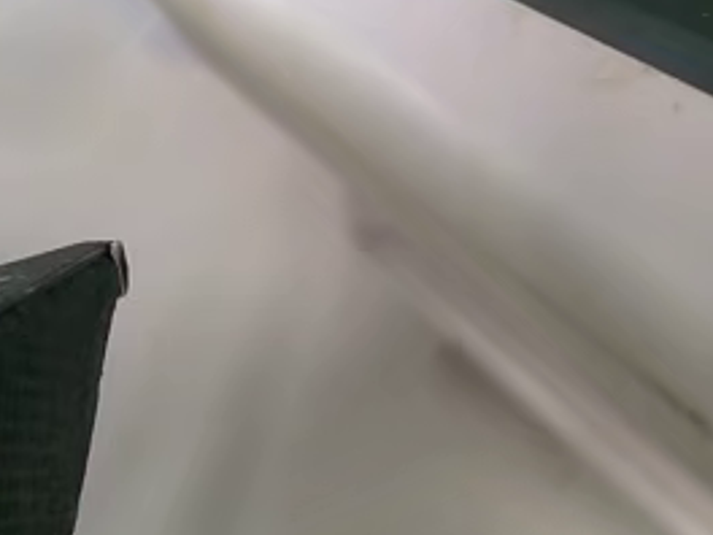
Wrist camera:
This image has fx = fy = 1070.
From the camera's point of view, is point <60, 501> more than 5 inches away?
No.
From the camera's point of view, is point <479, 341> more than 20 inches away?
No.
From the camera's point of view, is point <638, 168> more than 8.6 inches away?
No.
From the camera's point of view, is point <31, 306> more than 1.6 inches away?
Yes.
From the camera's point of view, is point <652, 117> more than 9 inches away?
No.
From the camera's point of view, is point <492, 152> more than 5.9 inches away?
No.
